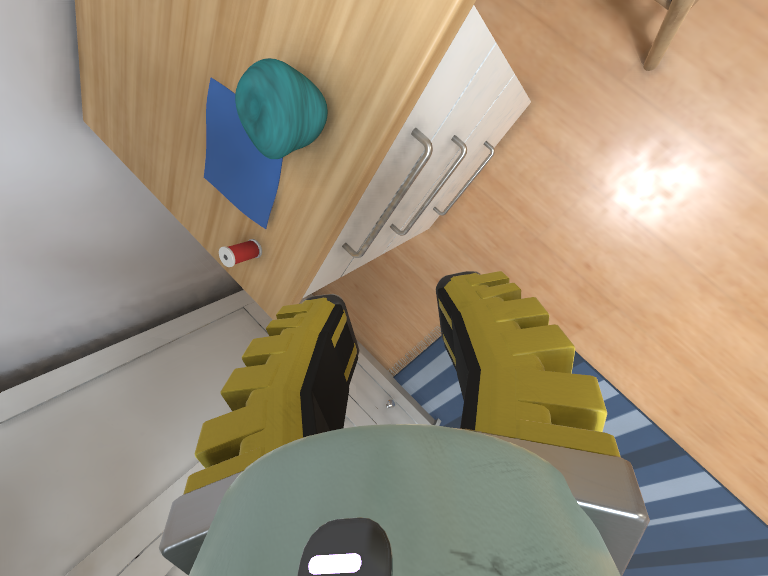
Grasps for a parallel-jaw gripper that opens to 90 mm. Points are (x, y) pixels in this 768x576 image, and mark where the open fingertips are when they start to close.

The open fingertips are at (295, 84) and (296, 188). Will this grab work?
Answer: No

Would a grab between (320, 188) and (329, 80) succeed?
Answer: No

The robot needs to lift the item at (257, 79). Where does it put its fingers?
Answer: [[283, 54], [285, 163]]

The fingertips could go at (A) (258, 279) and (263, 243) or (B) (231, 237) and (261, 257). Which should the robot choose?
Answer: B

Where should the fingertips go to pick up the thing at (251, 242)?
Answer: [[239, 234], [252, 267]]

